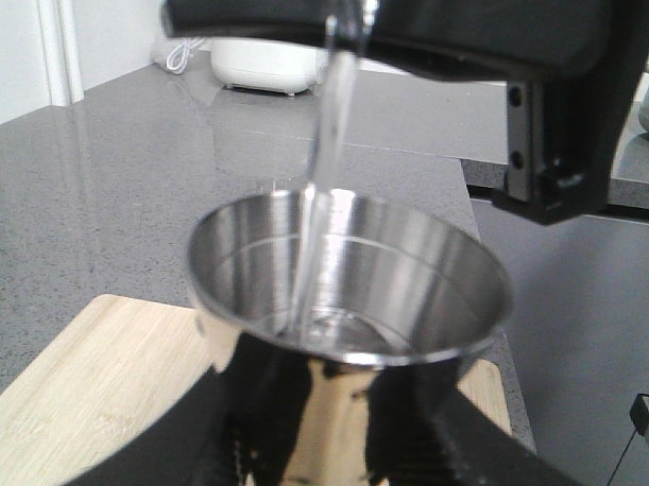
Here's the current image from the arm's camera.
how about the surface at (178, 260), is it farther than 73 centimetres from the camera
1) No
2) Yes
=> 1) No
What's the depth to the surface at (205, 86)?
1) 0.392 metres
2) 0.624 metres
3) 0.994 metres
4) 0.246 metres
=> 3) 0.994 metres
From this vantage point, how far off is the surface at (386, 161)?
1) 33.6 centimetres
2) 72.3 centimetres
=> 2) 72.3 centimetres
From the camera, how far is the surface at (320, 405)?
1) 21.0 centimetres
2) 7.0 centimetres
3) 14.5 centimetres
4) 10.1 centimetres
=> 2) 7.0 centimetres
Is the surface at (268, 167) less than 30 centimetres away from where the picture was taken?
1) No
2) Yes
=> 1) No
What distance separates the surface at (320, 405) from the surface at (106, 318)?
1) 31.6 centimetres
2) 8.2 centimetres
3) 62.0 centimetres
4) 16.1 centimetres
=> 1) 31.6 centimetres
